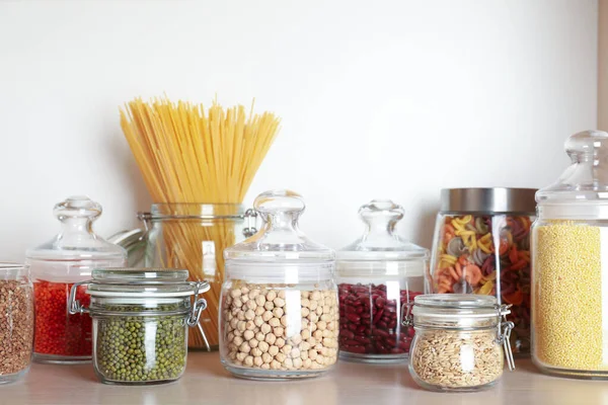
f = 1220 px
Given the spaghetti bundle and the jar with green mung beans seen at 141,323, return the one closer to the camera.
the jar with green mung beans
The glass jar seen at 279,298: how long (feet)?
about 0.6 ft
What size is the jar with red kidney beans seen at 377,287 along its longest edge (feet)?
about 0.6 ft
